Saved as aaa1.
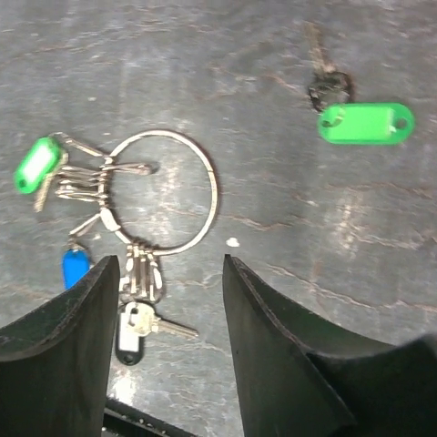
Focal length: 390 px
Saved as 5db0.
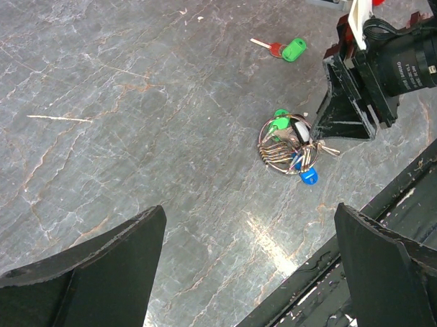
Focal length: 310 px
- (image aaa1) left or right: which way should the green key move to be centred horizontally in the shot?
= right
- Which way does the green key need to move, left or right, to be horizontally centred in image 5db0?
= left
